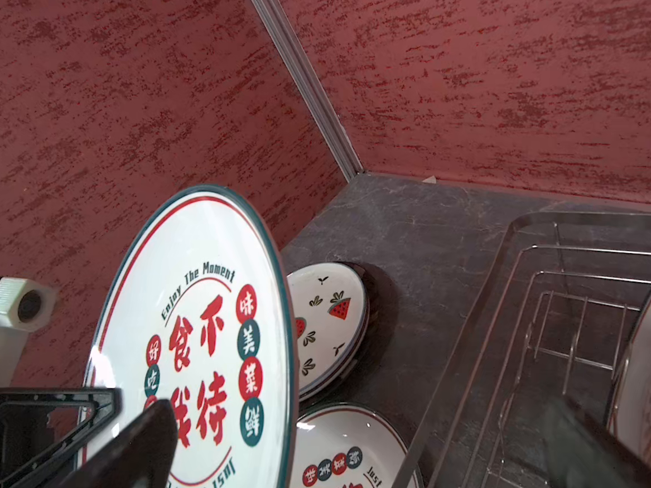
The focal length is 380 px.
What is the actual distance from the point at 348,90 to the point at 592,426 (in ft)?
2.31

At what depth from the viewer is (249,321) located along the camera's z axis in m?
0.19

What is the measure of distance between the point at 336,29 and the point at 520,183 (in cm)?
38.9

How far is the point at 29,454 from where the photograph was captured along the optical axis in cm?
26.2

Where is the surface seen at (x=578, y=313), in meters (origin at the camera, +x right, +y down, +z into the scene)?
(0.259, 0.066, 0.372)

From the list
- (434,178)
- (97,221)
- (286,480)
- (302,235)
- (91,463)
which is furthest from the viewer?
(302,235)

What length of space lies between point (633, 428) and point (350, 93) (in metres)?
0.62

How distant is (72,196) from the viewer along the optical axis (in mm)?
606

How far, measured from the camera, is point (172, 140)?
2.183ft

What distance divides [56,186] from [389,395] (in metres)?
0.56

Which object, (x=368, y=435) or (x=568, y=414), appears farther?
(x=368, y=435)

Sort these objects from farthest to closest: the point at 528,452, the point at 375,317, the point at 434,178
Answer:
1. the point at 434,178
2. the point at 375,317
3. the point at 528,452

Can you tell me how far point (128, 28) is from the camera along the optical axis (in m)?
0.59

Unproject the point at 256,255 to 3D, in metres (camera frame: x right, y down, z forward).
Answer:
(-0.032, 0.004, 0.184)

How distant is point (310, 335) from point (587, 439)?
44.1cm

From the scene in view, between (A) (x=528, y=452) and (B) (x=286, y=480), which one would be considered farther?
(A) (x=528, y=452)

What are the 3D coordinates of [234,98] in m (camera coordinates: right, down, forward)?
(-0.170, -0.260, 0.708)

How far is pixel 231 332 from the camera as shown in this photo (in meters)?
0.20

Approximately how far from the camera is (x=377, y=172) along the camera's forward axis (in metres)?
0.83

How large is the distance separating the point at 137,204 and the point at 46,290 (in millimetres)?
382

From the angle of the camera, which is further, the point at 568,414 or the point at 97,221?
the point at 97,221

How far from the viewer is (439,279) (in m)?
0.50

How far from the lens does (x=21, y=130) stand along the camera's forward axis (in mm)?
556
